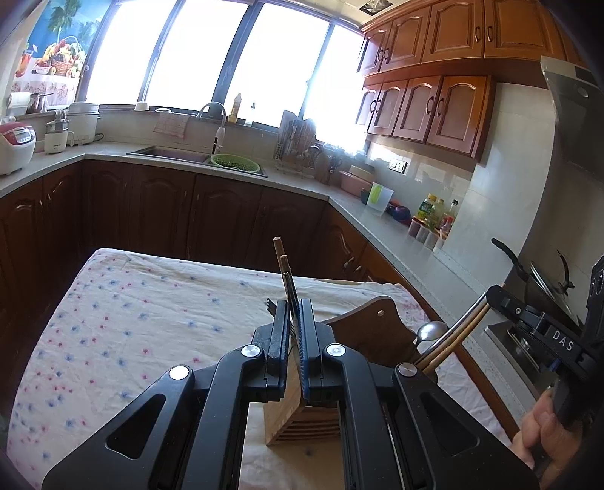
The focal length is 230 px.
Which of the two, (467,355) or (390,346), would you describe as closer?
(390,346)

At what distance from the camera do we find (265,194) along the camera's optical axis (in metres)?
1.172

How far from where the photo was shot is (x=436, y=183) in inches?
45.17

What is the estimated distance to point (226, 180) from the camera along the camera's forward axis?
1095 mm

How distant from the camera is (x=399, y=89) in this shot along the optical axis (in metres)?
1.075

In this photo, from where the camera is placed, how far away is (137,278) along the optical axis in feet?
1.161

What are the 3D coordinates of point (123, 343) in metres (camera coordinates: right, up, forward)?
(-0.227, -0.129, 0.237)

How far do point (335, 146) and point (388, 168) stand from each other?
45.2 cm

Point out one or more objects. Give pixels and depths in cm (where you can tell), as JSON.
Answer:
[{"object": "cloth-covered desk", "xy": [125, 323], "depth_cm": 26.5}, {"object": "wooden holder", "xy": [298, 421], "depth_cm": 15.5}, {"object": "fork", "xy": [270, 303]}, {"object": "spoon", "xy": [430, 332], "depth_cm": 21.0}]

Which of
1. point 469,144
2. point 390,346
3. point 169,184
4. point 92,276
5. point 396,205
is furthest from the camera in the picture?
point 396,205

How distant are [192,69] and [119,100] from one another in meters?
0.655

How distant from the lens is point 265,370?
76 millimetres

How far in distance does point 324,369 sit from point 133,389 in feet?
0.849

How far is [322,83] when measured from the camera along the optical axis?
5.161 feet

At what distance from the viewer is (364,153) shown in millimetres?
1800

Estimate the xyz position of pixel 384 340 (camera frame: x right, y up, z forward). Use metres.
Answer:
(0.093, -0.092, 0.204)

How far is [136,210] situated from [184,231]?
304 millimetres
